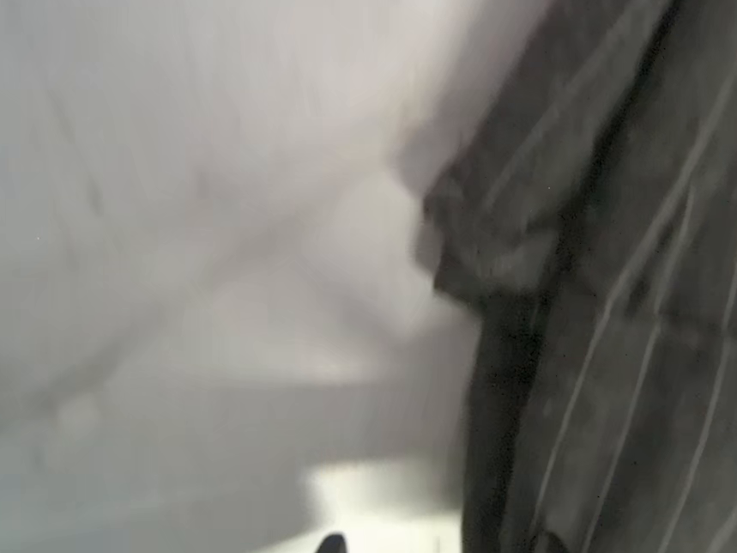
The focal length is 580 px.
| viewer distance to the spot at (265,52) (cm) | 8.1 |
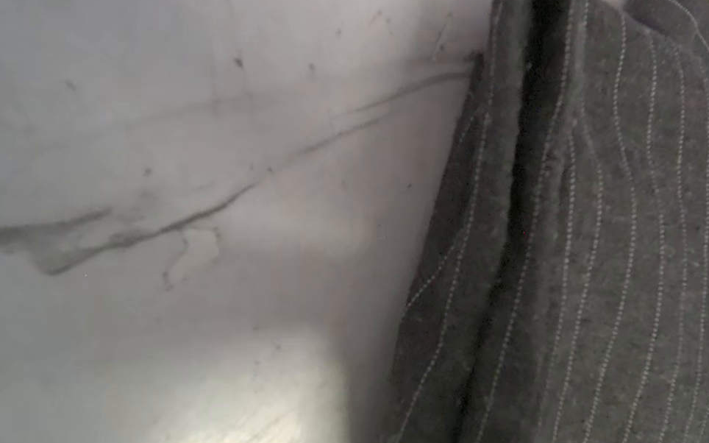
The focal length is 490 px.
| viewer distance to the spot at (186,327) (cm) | 8.9 |
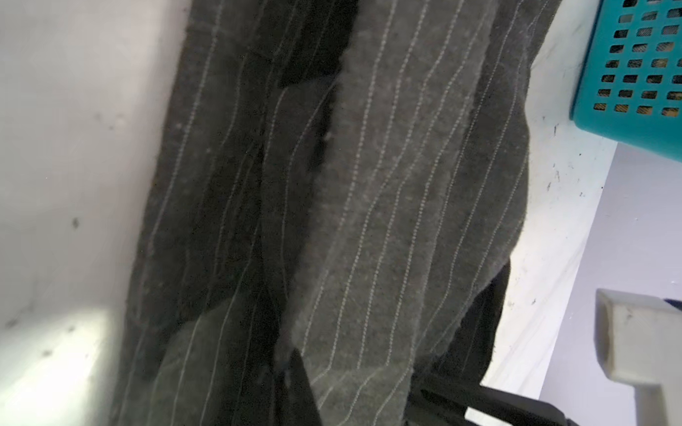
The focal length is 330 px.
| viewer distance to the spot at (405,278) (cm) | 12.1 |
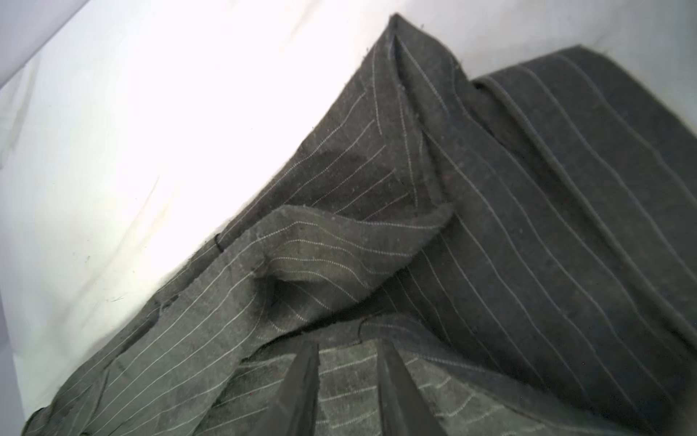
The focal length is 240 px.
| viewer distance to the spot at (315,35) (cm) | 14.4 |
